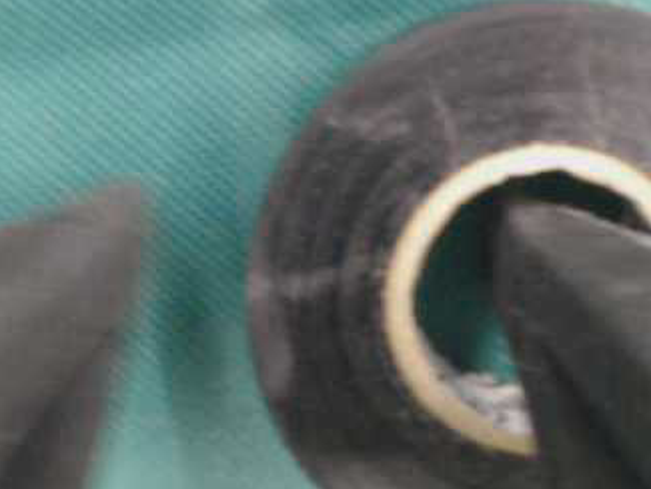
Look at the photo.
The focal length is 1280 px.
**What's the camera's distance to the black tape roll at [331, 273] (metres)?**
0.155

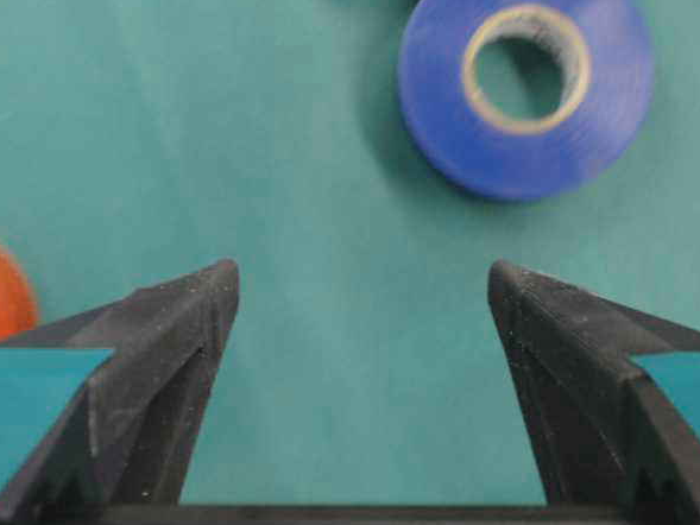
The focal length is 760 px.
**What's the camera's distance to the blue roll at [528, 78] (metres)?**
0.241

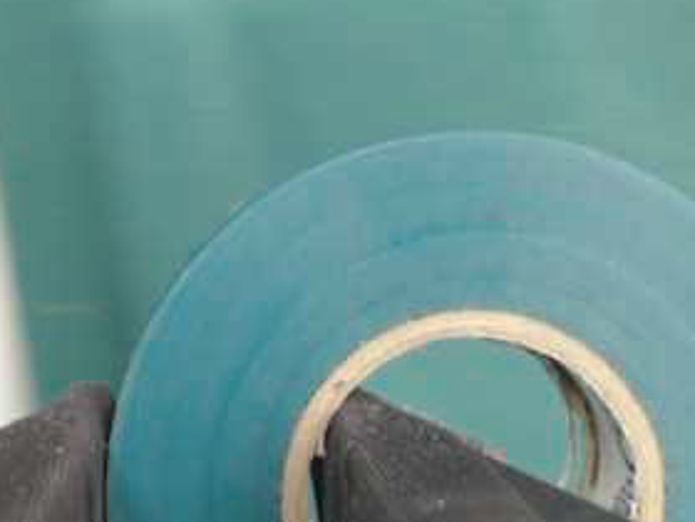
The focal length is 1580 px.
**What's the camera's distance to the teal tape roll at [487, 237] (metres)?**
0.152

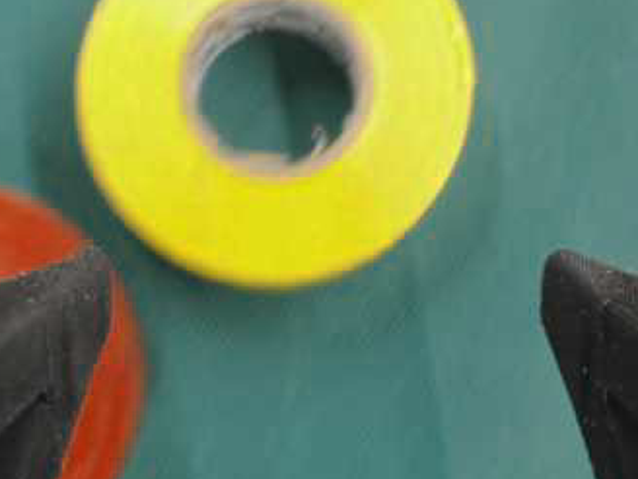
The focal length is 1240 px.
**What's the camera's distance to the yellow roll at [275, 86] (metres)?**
0.251

